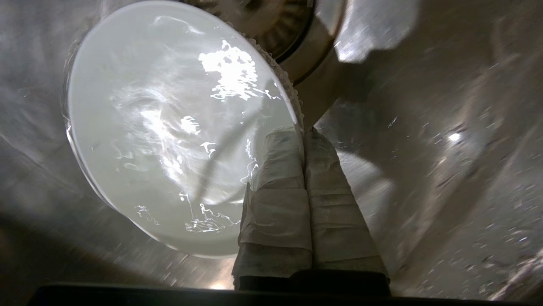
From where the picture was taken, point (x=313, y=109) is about 208 mm away.
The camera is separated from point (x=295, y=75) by 197 mm.
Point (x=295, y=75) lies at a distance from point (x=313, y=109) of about 29 mm.
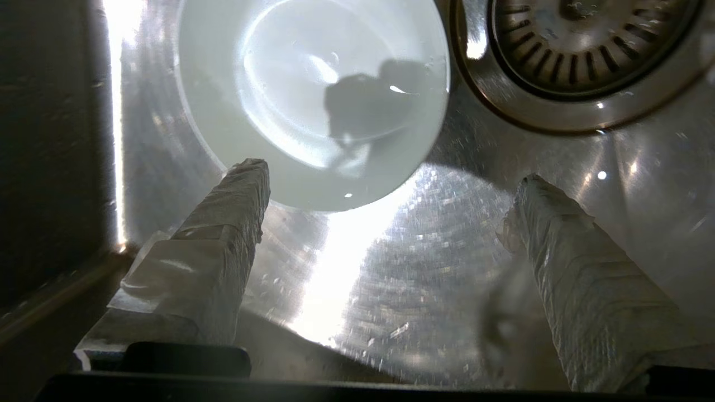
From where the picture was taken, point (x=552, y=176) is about 198 mm away.
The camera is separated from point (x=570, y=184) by 198 mm.
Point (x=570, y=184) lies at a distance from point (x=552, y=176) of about 11 mm.
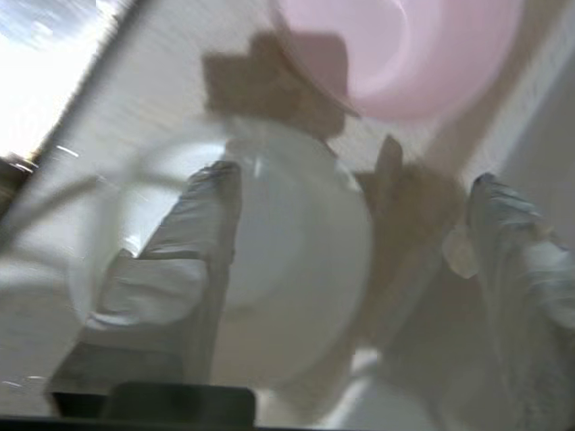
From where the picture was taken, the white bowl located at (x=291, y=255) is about 242 mm away.
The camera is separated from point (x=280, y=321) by 243 mm.
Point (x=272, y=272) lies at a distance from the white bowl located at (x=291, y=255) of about 14 mm.
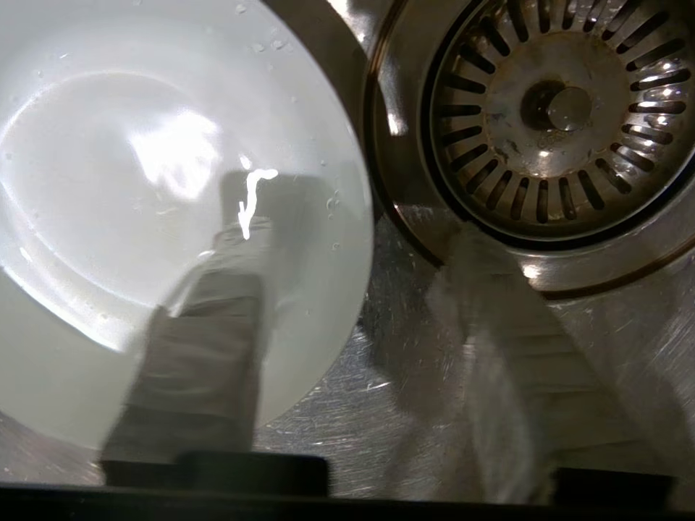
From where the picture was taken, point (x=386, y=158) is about 158 mm away.
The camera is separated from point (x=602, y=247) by 172 mm.
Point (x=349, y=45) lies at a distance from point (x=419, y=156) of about 43 mm.
